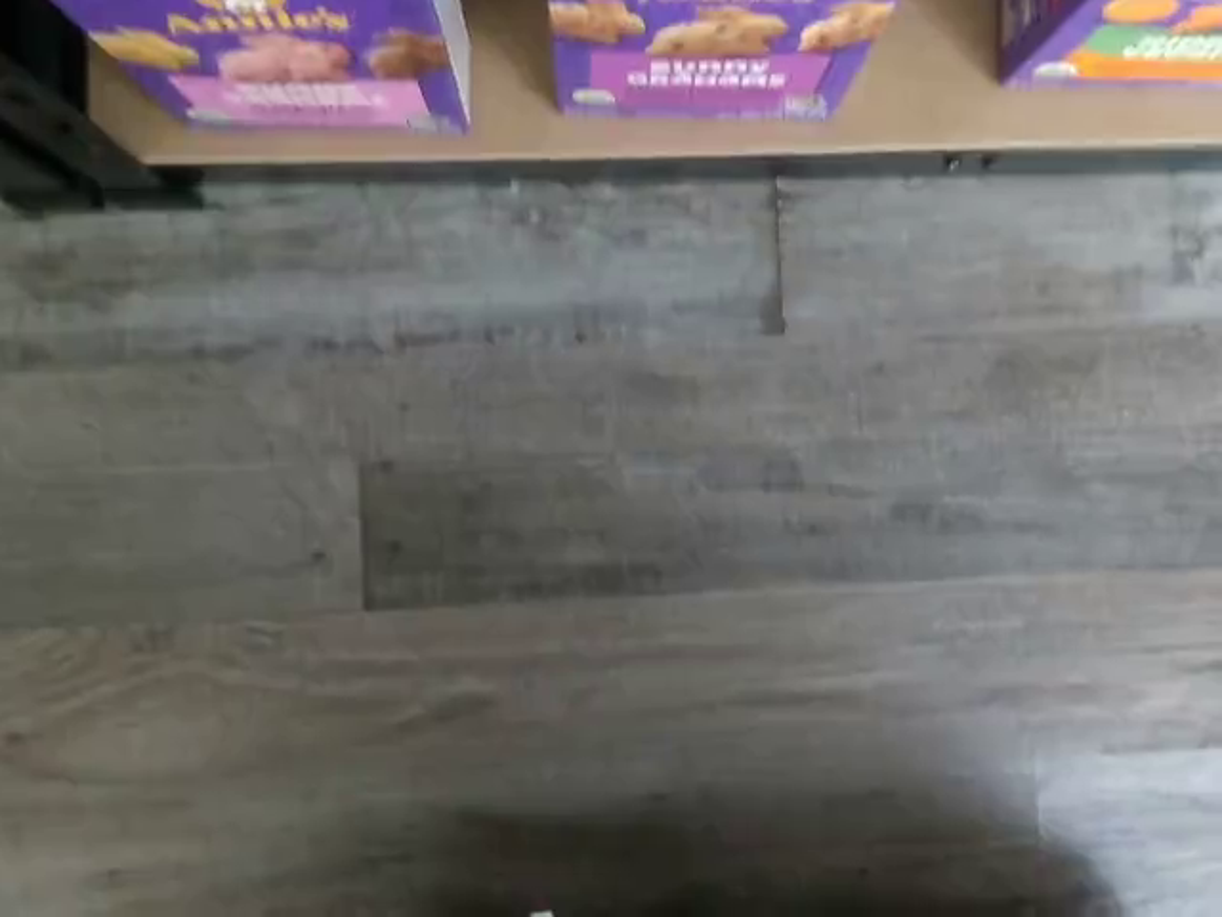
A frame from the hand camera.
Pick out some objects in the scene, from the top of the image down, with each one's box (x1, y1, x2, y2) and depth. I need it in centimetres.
purple snack box: [550, 0, 897, 120]; 50.4 cm
wooden shelf: [92, 0, 1222, 166]; 58.8 cm
purple snack box: [55, 0, 470, 132]; 47.4 cm

